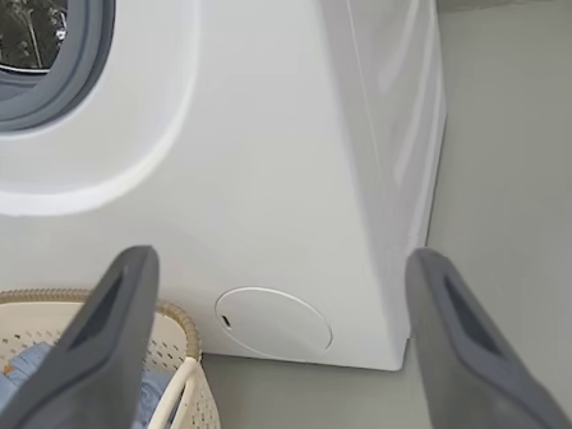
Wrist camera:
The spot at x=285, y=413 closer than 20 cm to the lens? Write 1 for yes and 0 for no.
0
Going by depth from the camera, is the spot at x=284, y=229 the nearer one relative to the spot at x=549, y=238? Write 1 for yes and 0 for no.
1
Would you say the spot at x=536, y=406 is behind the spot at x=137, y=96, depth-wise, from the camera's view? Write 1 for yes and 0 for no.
0
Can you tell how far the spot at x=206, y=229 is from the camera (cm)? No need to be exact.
About 48 cm
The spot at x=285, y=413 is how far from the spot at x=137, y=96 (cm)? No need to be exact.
About 31 cm
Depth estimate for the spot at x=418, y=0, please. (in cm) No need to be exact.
About 61 cm
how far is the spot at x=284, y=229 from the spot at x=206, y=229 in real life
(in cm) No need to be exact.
About 6 cm
